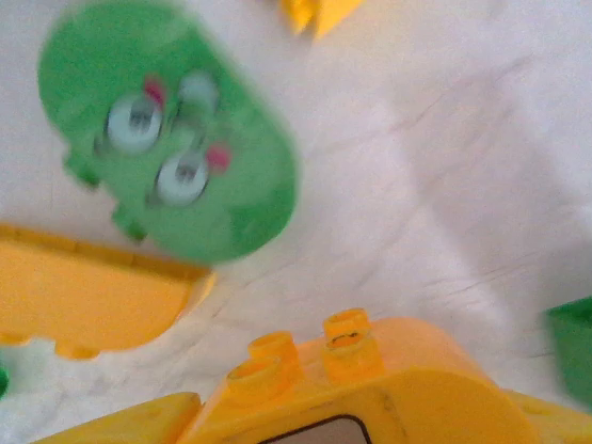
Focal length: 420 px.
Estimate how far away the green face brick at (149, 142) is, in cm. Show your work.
Real size ≈ 3.8 cm
Opposite edges: (103, 183), (234, 69)
Size in the image = sqrt((234 - 103)^2 + (183 - 69)^2) = 174 px
Depth = focal length * real size / size in the image = 420 * 3.8 / 174 = 9.2 cm
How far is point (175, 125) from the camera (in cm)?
9.0
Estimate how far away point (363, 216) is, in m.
0.127
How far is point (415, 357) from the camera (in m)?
0.068
